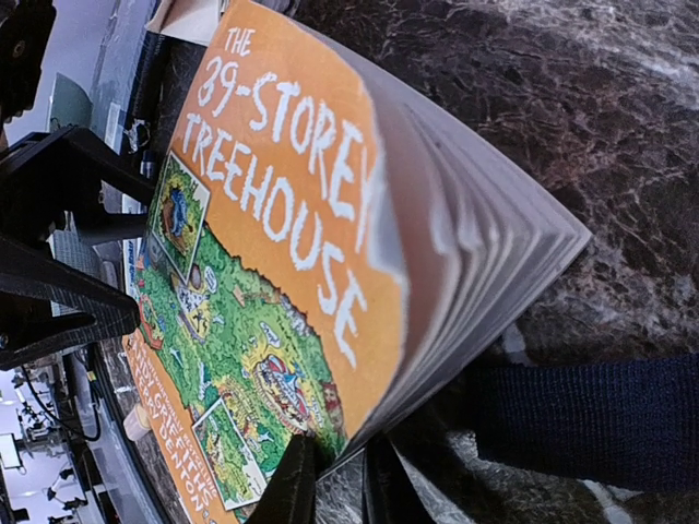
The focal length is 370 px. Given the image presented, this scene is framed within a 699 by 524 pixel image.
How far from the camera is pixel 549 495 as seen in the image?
67 millimetres

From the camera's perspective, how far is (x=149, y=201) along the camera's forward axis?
16.5 centimetres

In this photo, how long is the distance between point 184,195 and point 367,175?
0.285 ft

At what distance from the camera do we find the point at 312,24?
0.367ft

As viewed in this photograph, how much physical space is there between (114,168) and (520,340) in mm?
181

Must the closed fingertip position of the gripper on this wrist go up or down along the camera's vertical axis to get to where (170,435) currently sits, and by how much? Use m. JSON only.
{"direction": "down", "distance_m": 0.031}

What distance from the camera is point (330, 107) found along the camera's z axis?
0.247 feet

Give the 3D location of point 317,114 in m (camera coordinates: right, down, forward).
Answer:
(-0.005, -0.033, 0.078)

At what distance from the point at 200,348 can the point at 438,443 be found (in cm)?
8.5

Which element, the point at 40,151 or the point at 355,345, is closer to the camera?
the point at 355,345

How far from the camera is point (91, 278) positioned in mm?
112

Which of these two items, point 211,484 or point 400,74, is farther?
point 211,484

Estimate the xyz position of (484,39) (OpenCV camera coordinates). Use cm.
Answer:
(3.4, -5.3, 7.4)

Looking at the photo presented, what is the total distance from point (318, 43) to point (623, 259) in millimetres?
81

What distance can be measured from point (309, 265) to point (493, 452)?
0.203 feet

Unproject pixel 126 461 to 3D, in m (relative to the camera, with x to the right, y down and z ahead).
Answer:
(-0.252, 0.235, 0.350)

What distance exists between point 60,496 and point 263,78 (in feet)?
13.871

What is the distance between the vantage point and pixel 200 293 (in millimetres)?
122

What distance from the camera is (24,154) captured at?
0.423 feet

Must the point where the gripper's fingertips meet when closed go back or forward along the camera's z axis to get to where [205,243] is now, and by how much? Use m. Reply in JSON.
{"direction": "forward", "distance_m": 0.024}

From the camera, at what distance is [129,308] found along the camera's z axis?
0.393ft

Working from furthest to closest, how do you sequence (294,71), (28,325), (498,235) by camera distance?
(28,325) > (294,71) > (498,235)

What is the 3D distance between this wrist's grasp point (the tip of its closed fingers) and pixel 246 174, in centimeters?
8.1

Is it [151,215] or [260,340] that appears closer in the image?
[260,340]

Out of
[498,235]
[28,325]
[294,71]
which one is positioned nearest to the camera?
[498,235]

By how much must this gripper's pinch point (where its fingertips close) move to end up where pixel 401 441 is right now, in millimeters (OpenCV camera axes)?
(17, -1, 3)

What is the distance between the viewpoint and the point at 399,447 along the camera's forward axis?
9.7 cm
